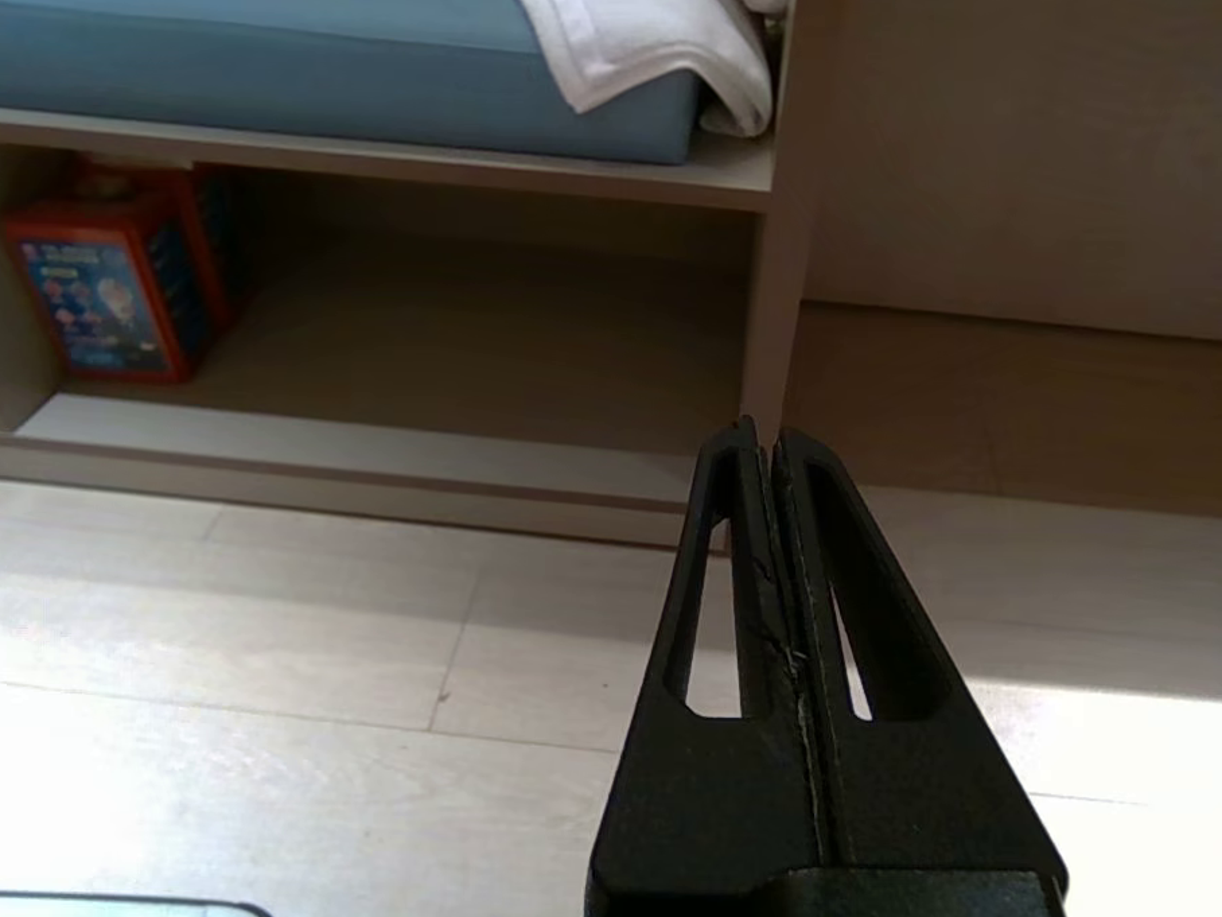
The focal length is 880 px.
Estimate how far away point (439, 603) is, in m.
0.893
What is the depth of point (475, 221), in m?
1.225
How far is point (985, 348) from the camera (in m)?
1.226
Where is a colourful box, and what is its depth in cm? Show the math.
Pixel: (100, 252)
Opposite edges: (85, 200), (137, 378)
Span in the image = √((137 - 85)² + (378 - 200)²) = 185 px
True span ≈ 19.4 cm
Distance = focal length × true span / span in the image = 880 × 19.4 / 185 = 92.3 cm
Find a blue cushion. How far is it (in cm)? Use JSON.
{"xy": [369, 66], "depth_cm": 65.0}
